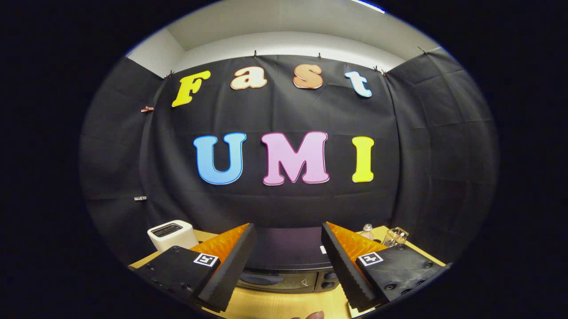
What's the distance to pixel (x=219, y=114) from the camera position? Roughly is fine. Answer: approx. 75 cm
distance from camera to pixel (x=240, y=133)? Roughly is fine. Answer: approx. 76 cm
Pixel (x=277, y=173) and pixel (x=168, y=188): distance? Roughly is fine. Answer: approx. 76 cm
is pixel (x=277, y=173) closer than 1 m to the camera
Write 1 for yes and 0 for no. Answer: 1
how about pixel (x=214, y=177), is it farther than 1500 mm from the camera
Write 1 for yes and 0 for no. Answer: 0
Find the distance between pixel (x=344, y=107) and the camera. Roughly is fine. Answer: approx. 79 cm
